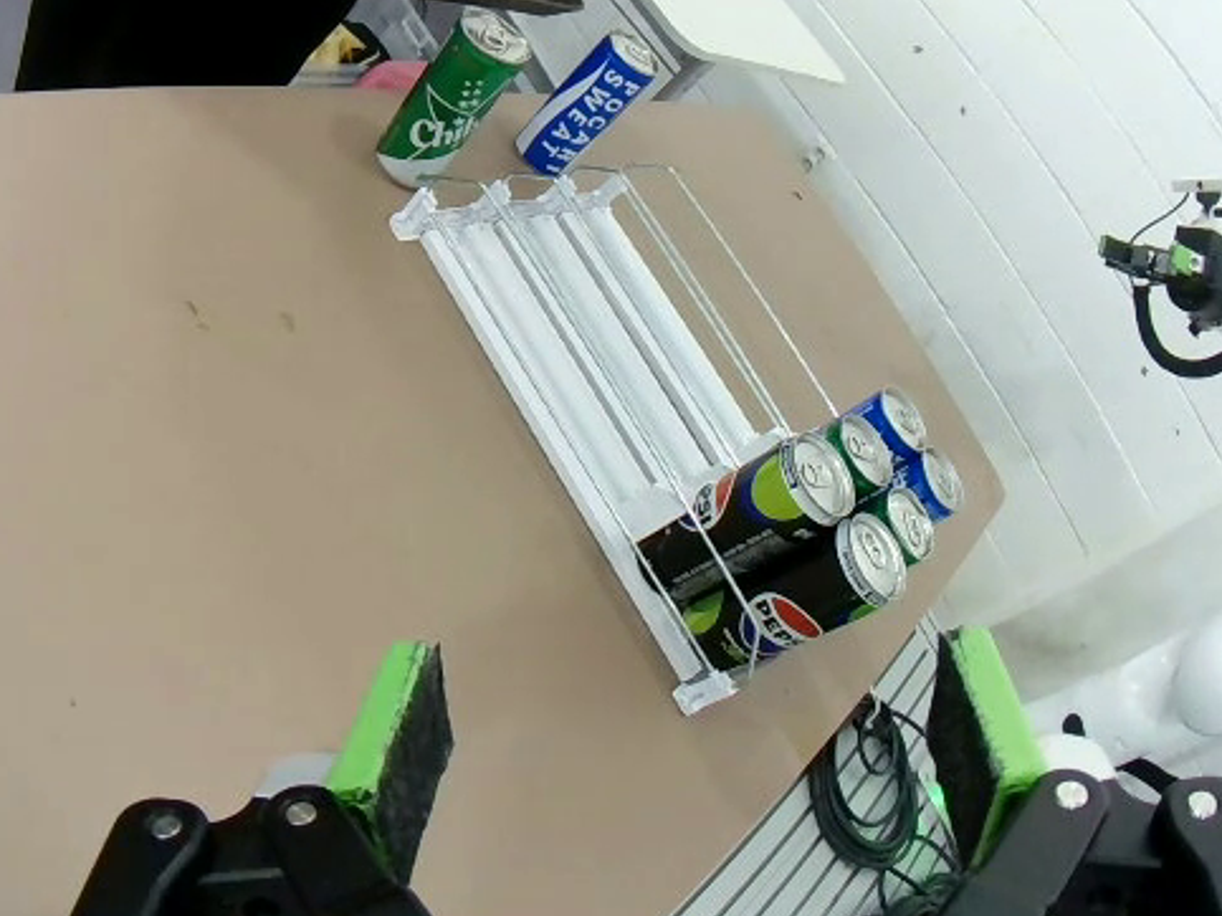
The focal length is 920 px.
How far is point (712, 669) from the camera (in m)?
0.554
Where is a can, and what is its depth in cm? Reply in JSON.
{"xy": [484, 56], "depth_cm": 55.4}
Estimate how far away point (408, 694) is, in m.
0.121
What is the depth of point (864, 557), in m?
0.486
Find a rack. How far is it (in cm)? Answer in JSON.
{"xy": [636, 385], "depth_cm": 67.1}
